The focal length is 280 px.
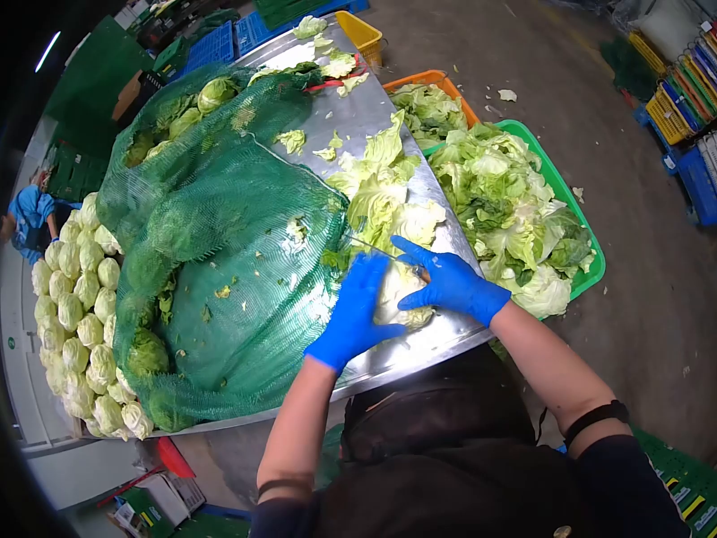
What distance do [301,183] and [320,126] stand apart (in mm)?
194

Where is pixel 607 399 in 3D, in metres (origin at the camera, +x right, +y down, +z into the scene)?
(0.277, 0.154, 0.191)

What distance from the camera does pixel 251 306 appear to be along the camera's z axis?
591 mm

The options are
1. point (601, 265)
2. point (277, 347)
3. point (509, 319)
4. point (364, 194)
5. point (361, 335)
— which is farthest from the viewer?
point (601, 265)

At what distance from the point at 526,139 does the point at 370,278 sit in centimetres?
77.3

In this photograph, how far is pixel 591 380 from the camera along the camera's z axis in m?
0.207

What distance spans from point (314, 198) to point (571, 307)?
4.759 feet

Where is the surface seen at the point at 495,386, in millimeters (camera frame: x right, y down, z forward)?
(223, 201, 392)

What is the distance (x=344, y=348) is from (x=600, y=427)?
0.332 meters

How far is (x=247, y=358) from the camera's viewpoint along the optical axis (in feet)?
1.901

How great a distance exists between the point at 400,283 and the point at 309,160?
15.64 inches

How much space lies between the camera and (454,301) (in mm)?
354

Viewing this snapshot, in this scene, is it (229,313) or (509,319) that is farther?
(229,313)

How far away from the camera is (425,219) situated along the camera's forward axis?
0.502 metres

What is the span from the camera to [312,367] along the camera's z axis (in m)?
0.346

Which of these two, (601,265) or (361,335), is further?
(601,265)

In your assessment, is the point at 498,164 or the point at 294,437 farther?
the point at 498,164

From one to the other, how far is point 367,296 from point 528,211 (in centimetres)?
40.5

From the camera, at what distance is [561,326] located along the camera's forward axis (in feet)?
3.996

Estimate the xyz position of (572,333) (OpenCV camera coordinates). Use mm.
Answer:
(1245, 387, 1237)

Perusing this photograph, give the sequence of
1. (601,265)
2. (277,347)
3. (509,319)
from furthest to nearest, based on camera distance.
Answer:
(601,265), (277,347), (509,319)

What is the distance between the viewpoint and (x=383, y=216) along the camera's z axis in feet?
1.768

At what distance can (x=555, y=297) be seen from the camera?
583 mm
